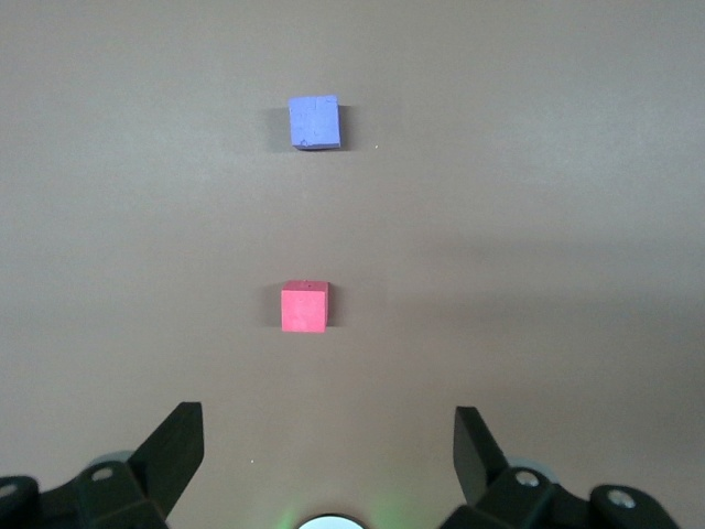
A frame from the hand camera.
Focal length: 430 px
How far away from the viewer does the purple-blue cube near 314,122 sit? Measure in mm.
539mm
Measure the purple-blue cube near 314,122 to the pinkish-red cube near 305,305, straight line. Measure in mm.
240mm
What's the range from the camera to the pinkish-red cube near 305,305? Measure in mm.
583mm
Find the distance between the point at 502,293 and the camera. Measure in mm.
641mm
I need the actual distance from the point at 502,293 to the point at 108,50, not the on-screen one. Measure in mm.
654mm
